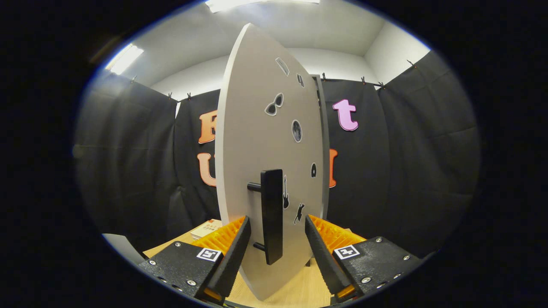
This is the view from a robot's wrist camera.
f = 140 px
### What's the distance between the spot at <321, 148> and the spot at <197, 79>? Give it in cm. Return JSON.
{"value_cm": 176.9}

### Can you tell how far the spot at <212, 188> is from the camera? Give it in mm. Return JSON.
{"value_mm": 1015}

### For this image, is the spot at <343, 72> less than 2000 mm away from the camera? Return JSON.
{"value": true}

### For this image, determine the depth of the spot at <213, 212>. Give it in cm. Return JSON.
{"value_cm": 101.8}

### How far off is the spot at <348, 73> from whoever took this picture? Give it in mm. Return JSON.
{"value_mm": 1212}

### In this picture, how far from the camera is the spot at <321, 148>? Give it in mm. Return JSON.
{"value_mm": 399}

